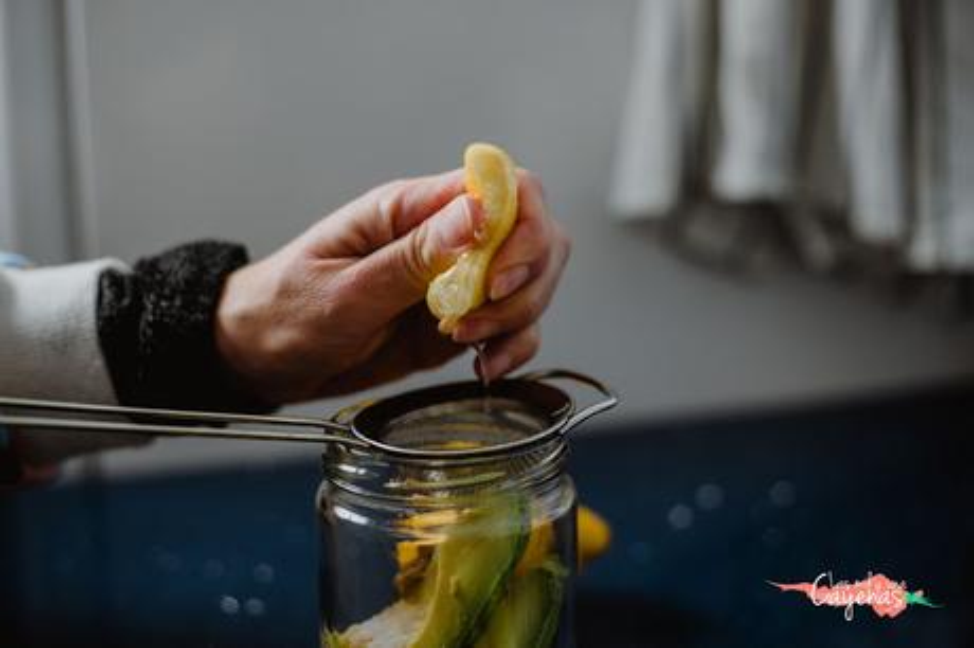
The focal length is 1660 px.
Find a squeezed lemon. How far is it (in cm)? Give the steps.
Position in the image: (496, 229)
Endpoints: (447, 333), (500, 149)
Size in the image = √((500 − 447)² + (333 − 149)²) = 191 px
Real size ≈ 6.7 cm
Depth = focal length × real size ÷ size in the image = 1660 × 6.7 ÷ 191 = 58.2 cm
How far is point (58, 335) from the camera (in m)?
0.685
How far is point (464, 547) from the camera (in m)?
0.524
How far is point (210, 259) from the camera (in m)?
0.706
